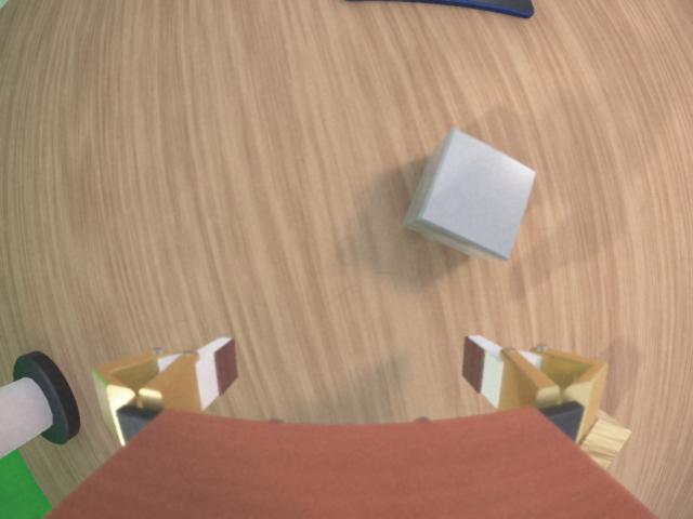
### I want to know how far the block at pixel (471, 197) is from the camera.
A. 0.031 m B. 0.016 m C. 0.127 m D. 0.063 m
C. 0.127 m

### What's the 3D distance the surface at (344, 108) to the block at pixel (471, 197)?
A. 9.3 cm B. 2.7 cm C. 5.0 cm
A. 9.3 cm

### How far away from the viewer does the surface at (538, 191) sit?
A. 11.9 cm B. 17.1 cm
B. 17.1 cm

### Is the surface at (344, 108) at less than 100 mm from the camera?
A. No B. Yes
A. No

